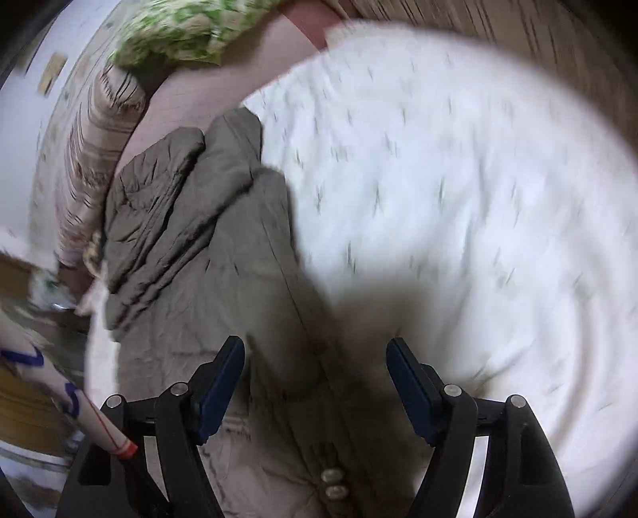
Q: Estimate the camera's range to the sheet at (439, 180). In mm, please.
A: about 123 mm
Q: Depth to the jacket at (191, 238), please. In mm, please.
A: about 249 mm
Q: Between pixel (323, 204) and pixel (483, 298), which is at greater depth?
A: pixel (323, 204)
